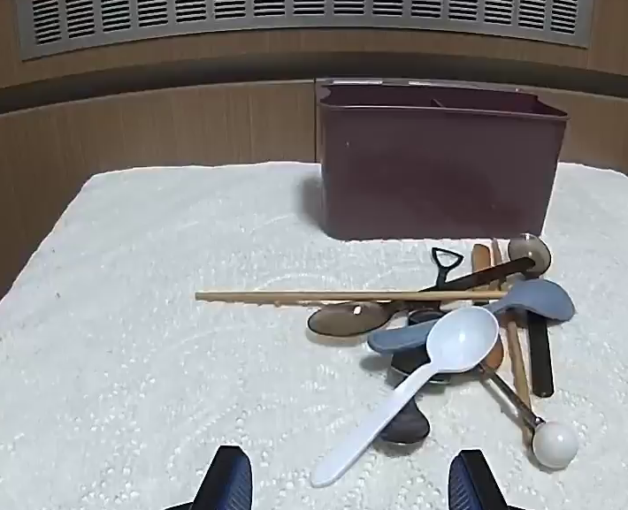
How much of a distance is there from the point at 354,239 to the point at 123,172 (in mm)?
275

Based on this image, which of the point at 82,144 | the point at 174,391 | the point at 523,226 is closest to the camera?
the point at 174,391

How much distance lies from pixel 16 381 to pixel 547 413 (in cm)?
29.6

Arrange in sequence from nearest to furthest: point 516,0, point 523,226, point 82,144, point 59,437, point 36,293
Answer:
point 59,437 < point 36,293 < point 523,226 < point 516,0 < point 82,144

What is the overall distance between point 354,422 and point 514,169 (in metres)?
0.236

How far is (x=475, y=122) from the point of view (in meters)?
0.366

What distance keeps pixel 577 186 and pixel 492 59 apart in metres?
0.159

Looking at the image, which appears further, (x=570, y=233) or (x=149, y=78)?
(x=149, y=78)

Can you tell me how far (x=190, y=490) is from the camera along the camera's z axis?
218mm

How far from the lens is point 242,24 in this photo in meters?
0.490

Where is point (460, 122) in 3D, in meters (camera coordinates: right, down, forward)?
(0.101, -0.095, 0.366)

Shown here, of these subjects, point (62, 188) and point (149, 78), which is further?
point (62, 188)

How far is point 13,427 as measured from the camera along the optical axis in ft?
0.813

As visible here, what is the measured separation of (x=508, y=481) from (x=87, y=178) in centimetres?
51.0

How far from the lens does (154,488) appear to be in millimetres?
218

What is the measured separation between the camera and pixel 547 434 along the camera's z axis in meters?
0.220

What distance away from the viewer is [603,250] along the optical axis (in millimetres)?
400

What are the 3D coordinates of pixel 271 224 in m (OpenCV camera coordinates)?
(-0.034, -0.024, 0.438)

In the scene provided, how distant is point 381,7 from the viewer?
0.488 metres

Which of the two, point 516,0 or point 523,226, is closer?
point 523,226

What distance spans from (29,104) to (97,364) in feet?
1.201

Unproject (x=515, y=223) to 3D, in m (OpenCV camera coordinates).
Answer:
(0.158, -0.028, 0.409)

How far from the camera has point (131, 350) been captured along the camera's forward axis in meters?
0.302
